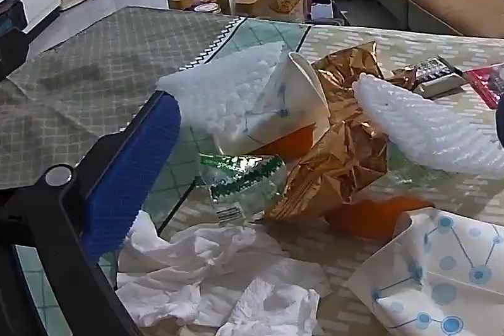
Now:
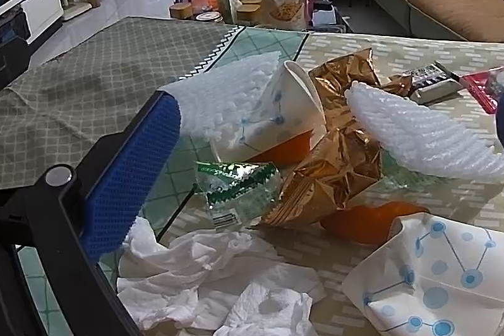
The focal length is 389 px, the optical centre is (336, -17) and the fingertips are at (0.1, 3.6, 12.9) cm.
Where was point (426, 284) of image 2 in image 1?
[434, 280]
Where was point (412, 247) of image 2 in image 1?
[420, 243]
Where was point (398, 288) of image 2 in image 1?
[406, 284]
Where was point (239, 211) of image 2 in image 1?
[243, 205]
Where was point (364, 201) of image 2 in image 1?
[369, 195]
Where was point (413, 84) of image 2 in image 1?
[416, 78]
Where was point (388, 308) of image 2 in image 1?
[396, 304]
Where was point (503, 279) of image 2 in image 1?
out of view
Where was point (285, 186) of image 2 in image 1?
[291, 179]
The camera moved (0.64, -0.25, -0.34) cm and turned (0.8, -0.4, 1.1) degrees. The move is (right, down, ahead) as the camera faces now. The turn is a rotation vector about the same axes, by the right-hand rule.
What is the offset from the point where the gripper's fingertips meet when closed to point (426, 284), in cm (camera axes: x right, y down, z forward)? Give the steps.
Same point in image 1: (434, 280)
Lens distortion: too large to triangulate
Depth by eye ≈ 13.0 cm
Right of the camera ≈ 4.0 cm
Down from the camera ≈ 13.3 cm
Offset = (right, down, depth) - fingertips = (4.0, 13.3, 13.0) - (0.1, 3.6, 12.9) = (3.9, 9.7, 0.1) cm
Would the fingertips close on that exact spot? no
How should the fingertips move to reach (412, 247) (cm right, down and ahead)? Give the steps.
Same point in image 1: (420, 243)
Lens distortion: too large to triangulate
Depth by eye ≈ 14.0 cm
Right of the camera ≈ 3.3 cm
Down from the camera ≈ 11.7 cm
Offset = (right, down, depth) - fingertips = (3.3, 11.7, 14.0) - (0.1, 3.6, 12.9) = (3.2, 8.1, 1.1) cm
Would the fingertips close on that exact spot? no
